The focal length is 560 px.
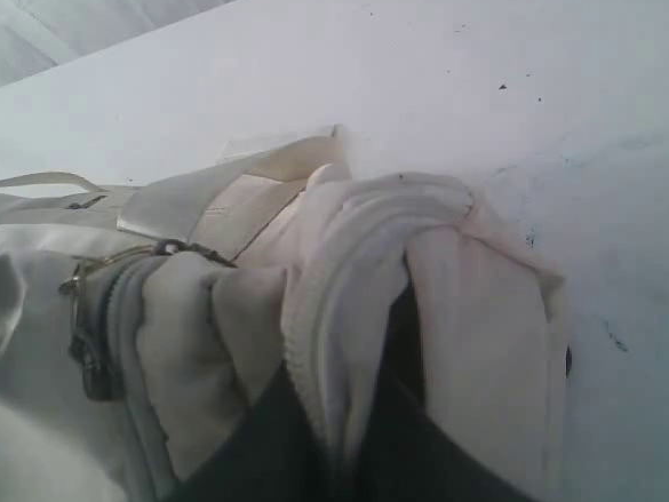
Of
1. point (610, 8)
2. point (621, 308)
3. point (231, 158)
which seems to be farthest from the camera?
point (231, 158)

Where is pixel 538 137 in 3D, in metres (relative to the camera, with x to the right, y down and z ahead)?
(0.124, -0.069, 0.347)

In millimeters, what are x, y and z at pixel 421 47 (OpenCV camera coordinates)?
(66, -156, 430)

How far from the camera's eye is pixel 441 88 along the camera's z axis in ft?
1.316

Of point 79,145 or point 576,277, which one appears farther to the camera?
point 79,145

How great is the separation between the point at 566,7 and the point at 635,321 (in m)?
0.225

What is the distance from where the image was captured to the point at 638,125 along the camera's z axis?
12.62 inches

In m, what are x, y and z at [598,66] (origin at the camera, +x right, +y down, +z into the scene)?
(0.162, -0.113, 0.349)

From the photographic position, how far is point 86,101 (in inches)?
25.61

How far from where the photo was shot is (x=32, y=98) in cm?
72.5

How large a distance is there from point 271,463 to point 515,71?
36.0 cm

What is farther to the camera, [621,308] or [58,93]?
[58,93]

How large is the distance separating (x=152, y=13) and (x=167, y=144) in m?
0.331

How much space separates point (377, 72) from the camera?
1.444ft

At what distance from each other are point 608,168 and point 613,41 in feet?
0.307

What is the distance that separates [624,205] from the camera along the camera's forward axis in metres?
0.304

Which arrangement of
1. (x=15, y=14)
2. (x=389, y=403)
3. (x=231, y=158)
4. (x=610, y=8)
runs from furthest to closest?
(x=15, y=14) → (x=231, y=158) → (x=610, y=8) → (x=389, y=403)

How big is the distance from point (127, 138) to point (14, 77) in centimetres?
54.6

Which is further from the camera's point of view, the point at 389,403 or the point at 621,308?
the point at 621,308

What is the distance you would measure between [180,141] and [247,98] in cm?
7.7

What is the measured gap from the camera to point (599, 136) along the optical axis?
1.077ft

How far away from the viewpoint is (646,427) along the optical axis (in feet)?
0.840

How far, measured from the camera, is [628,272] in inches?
11.34
